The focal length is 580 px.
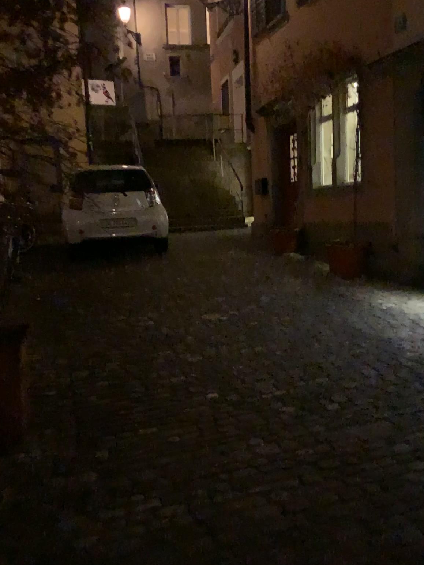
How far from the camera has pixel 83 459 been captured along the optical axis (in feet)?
9.46

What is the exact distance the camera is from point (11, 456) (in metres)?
2.91

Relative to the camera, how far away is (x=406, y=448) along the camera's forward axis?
107 inches

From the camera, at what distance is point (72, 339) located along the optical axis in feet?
16.0

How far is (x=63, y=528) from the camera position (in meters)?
2.30

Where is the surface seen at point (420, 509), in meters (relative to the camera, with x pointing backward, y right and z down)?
(-2.24, 0.81, 0.89)

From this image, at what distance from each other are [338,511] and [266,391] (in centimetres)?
135

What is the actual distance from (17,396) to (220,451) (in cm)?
105

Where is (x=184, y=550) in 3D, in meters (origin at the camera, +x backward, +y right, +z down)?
(-2.10, -0.10, 0.98)

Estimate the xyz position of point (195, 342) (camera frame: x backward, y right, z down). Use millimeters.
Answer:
(-4636, -131, 477)

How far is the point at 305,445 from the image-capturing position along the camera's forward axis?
9.32 ft

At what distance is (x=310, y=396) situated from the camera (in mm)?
3442

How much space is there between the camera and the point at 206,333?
4.82 metres

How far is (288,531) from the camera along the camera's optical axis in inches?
85.2
